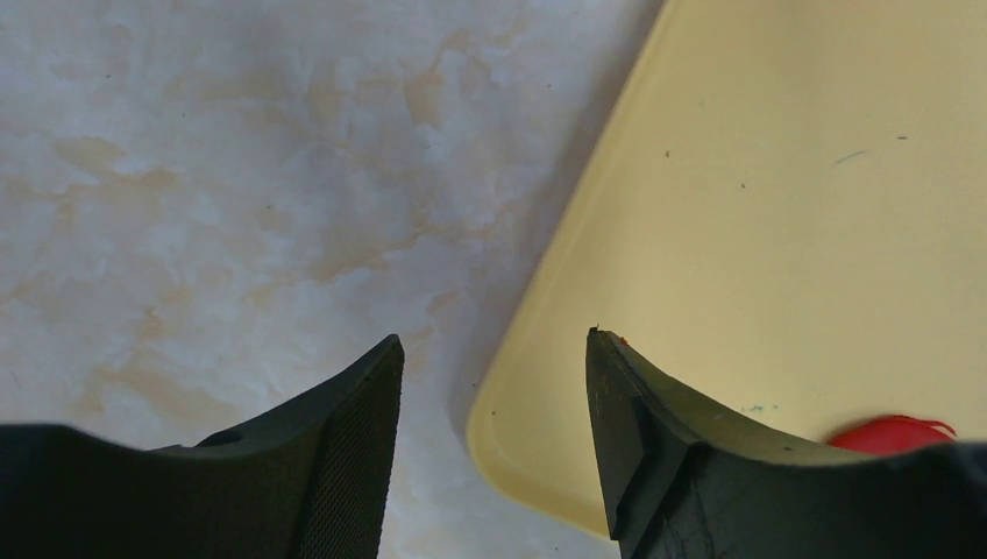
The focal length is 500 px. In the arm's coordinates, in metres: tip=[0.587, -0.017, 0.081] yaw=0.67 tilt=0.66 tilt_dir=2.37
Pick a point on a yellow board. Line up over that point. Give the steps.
Yellow board: pixel (769, 247)
Going straight down, the gripper lands at: (514, 303)
Offset right in the image ~ 0.093 m
Offset up in the image ~ 0.024 m
Image right, in the arm's axes = (cos(yaw), sin(yaw)) = (cos(0.67), sin(0.67)) = (0.784, 0.621)
Image up, in the arm's axes = (-sin(yaw), cos(yaw)) = (-0.621, 0.784)
Move = offset right * image right + offset up * image up = 0.093 * (0.784, 0.621) + 0.024 * (-0.621, 0.784) = (0.058, 0.077) m
Goal = tip + move = (0.587, -0.017) + (0.058, 0.077) = (0.645, 0.060) m
Distance to move = sqrt(0.058**2 + 0.077**2) = 0.096 m
Already lined up (within 0.02 m)? 0.096 >= 0.02, so no
